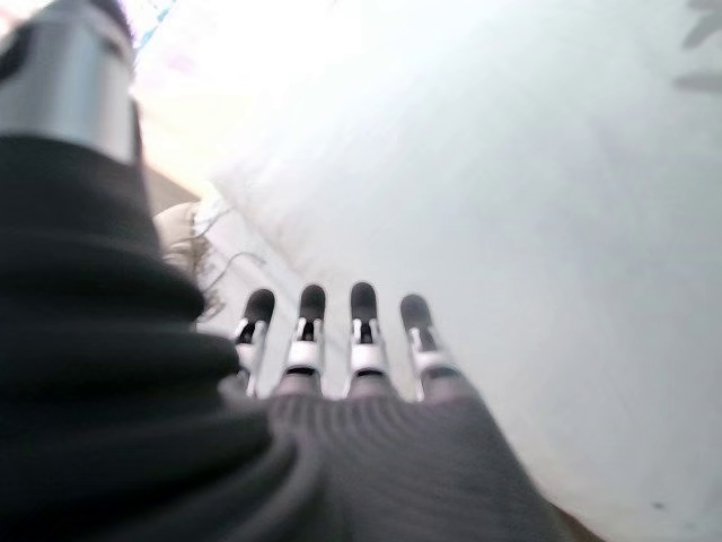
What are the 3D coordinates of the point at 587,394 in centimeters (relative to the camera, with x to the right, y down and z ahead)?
(19.0, 9.0, 24.7)

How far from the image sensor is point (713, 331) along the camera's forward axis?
21.6 centimetres

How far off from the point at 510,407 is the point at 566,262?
129 millimetres

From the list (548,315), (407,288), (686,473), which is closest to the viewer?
(686,473)

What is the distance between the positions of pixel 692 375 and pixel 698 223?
110mm

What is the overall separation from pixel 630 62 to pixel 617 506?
0.34m

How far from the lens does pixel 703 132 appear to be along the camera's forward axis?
24.0 cm

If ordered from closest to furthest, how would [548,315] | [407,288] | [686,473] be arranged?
[686,473] < [548,315] < [407,288]

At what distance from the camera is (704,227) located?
0.776ft

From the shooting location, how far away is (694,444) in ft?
0.67

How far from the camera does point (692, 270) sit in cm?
23.3

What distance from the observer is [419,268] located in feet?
1.27

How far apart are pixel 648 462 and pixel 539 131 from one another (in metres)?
0.27

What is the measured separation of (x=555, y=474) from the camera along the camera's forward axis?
0.26 metres

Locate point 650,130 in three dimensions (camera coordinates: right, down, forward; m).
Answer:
(0.251, -0.111, 0.259)

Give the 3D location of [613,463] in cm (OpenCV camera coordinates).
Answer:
(19.5, 13.2, 22.9)

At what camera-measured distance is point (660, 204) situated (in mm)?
252

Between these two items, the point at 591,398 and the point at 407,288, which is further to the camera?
the point at 407,288

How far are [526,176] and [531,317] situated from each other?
0.13 metres

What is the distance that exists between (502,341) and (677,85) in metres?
0.24

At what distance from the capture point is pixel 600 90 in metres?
0.29

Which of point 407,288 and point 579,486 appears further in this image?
point 407,288

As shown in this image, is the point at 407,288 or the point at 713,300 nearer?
the point at 713,300
